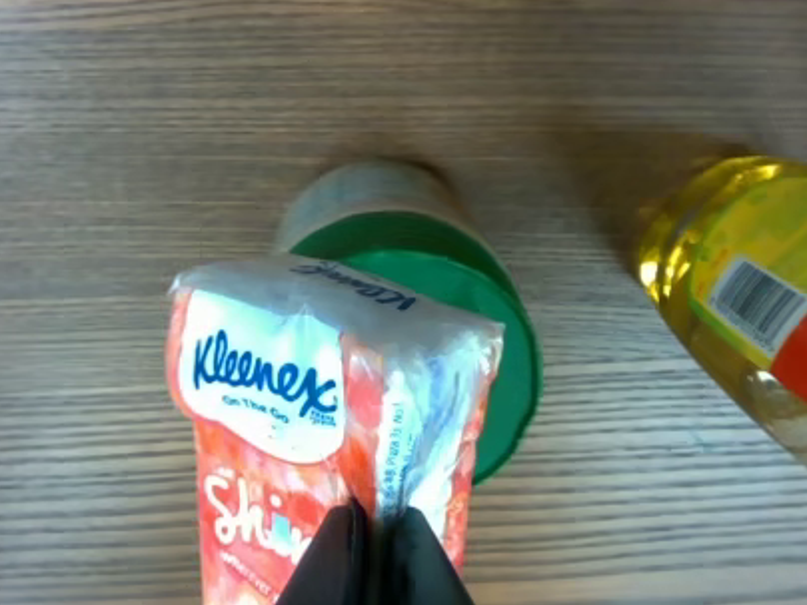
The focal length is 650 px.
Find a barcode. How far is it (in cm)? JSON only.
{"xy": [758, 302], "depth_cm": 15.6}
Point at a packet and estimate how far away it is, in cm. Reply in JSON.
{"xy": [332, 370], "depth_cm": 9.3}
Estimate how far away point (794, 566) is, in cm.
28.0
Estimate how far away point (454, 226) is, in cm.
14.6
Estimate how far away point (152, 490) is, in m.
0.251
